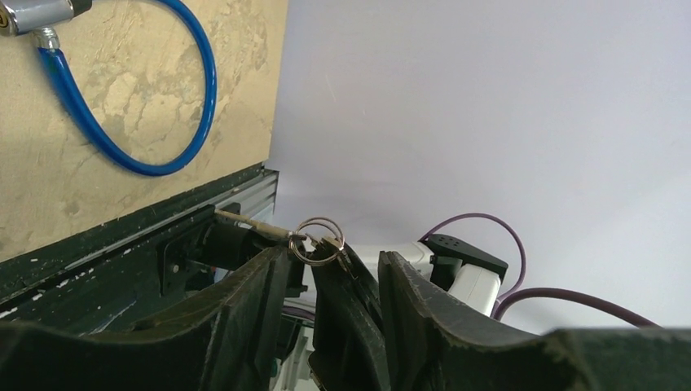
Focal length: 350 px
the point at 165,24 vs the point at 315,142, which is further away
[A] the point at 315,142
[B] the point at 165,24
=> A
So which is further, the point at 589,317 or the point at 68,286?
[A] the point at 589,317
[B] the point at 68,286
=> A
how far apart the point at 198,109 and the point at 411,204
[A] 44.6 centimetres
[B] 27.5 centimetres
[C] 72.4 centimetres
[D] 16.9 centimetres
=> A
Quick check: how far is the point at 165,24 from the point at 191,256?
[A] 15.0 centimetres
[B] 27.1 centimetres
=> B
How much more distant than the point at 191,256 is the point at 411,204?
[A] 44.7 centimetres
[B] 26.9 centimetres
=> B
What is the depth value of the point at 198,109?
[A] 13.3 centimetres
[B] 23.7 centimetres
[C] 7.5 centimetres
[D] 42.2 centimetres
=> D
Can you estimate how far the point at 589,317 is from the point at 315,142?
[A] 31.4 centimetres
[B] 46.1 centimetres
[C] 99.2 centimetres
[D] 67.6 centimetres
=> D
